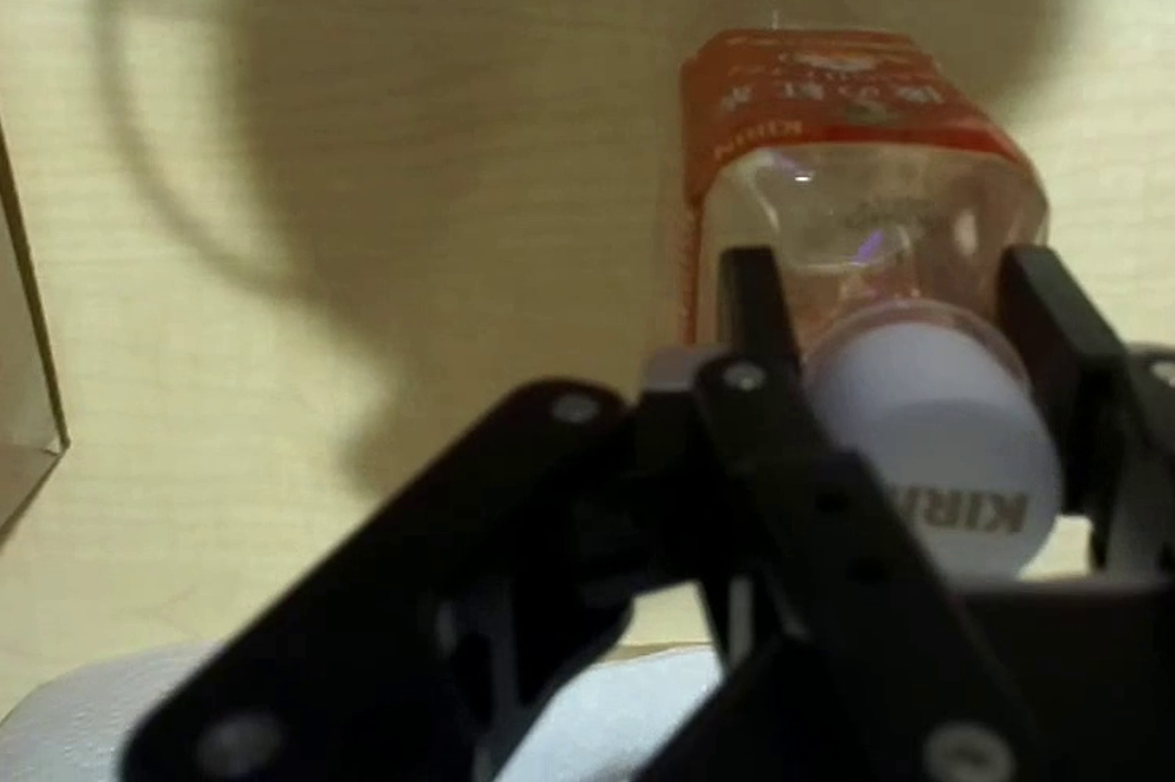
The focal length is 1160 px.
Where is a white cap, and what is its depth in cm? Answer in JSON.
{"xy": [916, 379], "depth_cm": 14.2}
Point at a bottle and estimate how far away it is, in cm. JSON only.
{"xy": [852, 170], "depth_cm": 18.1}
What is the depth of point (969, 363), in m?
0.146
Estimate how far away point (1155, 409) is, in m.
0.123
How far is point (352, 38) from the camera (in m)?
0.342
